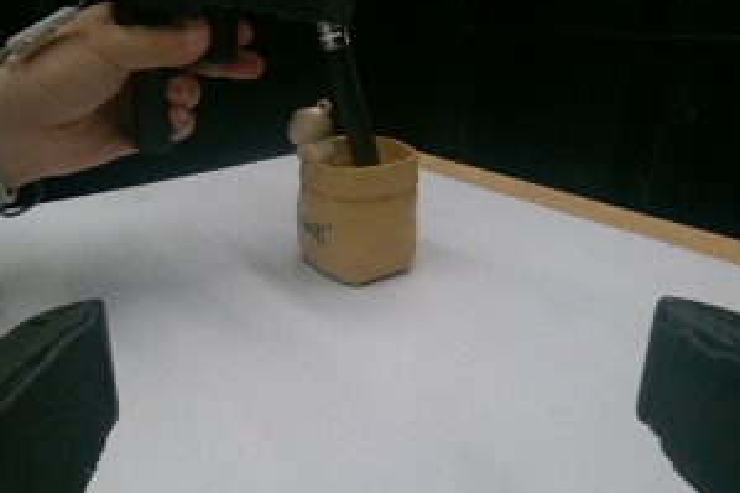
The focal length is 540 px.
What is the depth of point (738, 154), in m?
1.28
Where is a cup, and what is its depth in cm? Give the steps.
Pixel: (357, 201)
Edges: (357, 167), (357, 286)
Size in the image = 286 − 167 = 119 px
Actual size ≈ 7.5 cm
Depth = focal length × actual size ÷ size in the image = 540 × 7.5 ÷ 119 = 34.0 cm
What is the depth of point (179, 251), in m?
0.40
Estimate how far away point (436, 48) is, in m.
1.37
